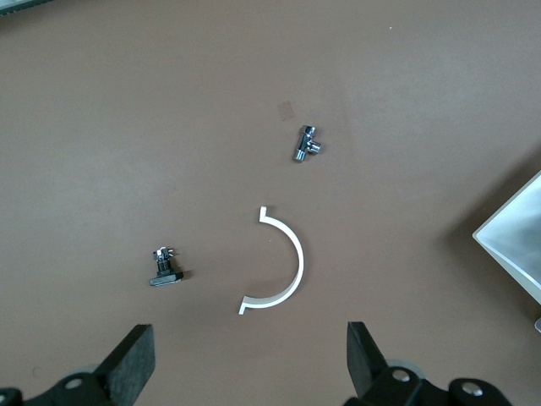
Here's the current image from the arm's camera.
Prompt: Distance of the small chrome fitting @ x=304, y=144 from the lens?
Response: It's about 54 centimeters away.

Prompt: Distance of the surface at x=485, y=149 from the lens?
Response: It's about 54 centimeters away.

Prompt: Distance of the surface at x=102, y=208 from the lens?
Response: It's about 59 centimeters away.

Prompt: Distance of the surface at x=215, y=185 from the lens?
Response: It's about 57 centimeters away.

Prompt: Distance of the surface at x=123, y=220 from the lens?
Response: It's about 59 centimeters away.

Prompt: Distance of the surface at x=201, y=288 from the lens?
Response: It's about 59 centimeters away.

